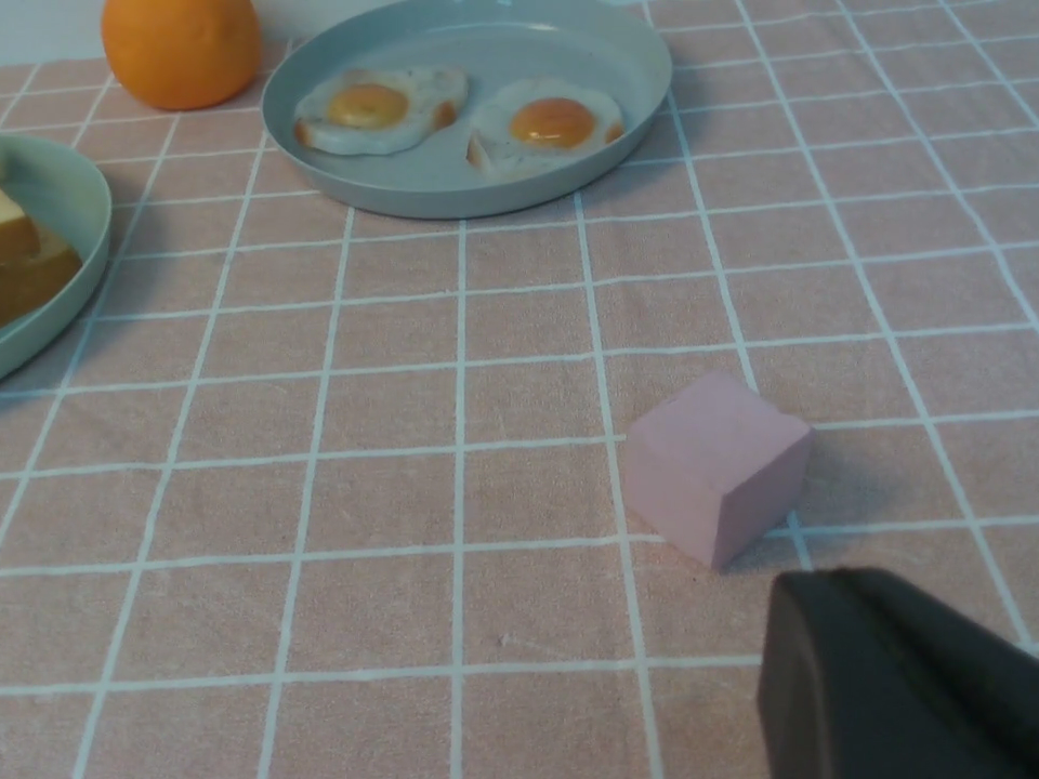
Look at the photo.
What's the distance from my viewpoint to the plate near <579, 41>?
47.7 centimetres
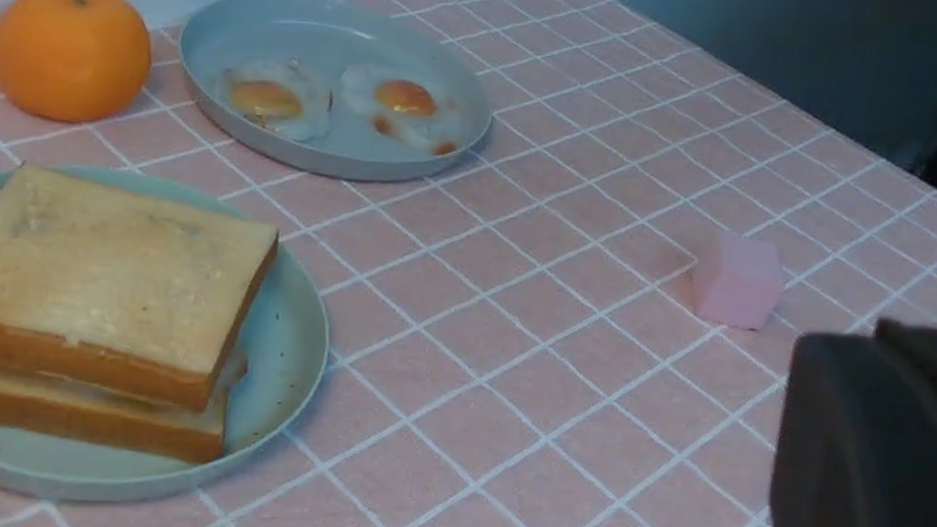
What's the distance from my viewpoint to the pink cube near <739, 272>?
61.5 centimetres
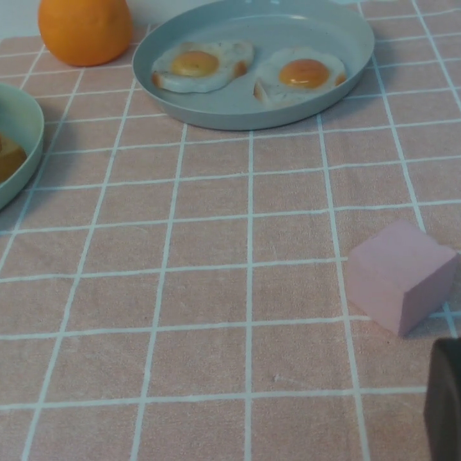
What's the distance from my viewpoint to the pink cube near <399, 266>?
25.5 centimetres
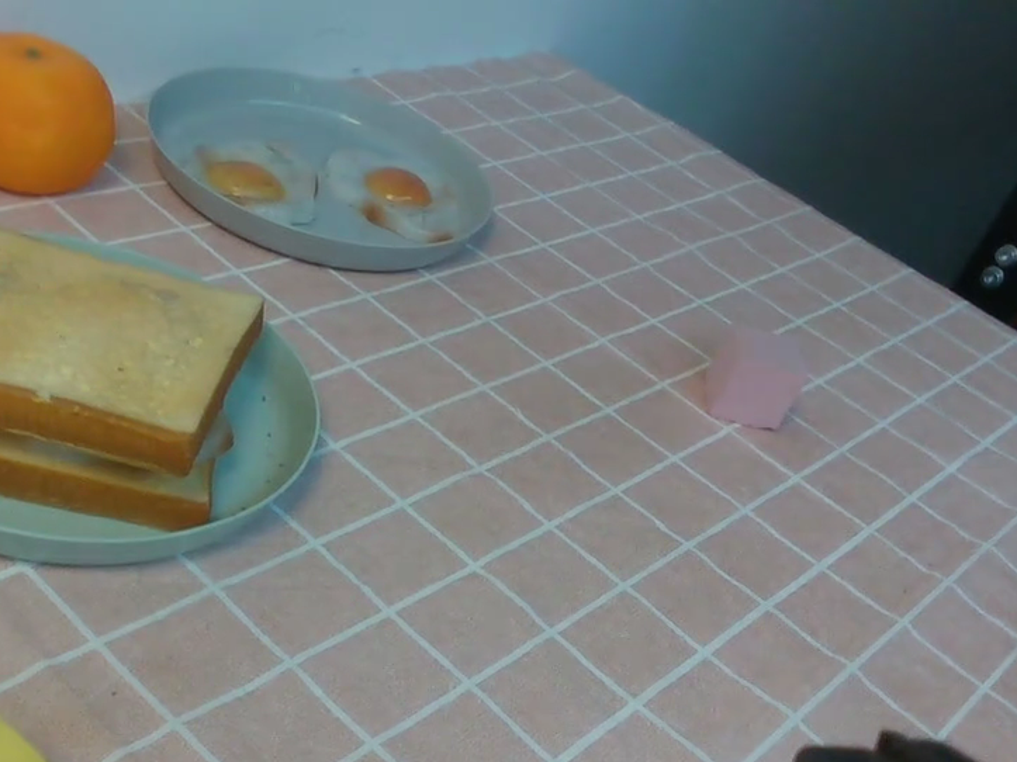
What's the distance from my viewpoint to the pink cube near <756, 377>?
59.6 centimetres
